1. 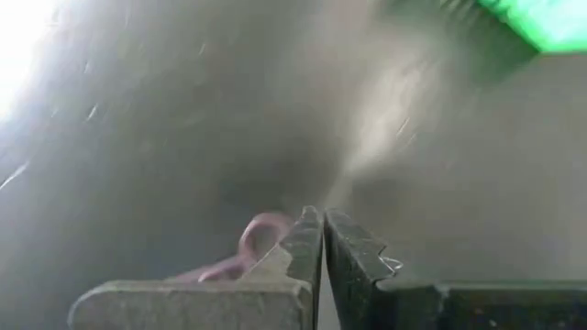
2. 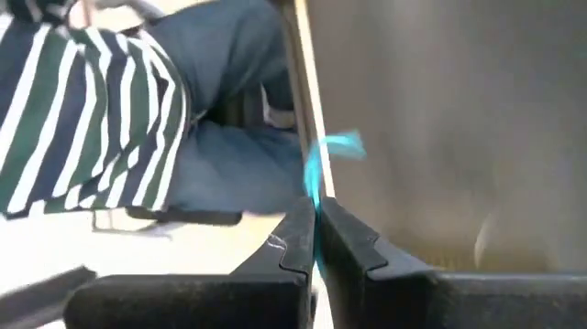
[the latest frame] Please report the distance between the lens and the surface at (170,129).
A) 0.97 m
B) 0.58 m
B)

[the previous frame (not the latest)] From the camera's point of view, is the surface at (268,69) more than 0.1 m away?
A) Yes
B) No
A)

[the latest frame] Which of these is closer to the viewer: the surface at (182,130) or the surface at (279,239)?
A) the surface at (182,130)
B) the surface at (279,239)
B)

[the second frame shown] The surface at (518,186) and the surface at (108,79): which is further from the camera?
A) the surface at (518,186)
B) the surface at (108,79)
B)

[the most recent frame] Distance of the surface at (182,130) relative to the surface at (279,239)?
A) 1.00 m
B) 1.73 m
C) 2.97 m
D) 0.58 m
D)

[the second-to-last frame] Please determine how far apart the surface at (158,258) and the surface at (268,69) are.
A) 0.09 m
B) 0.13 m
B)

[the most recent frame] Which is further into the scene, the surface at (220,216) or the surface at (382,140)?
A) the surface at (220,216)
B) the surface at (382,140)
A)

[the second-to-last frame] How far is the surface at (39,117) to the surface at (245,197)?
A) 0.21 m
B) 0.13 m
B)

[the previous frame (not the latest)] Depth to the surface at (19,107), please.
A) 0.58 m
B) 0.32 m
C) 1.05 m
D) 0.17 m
D)

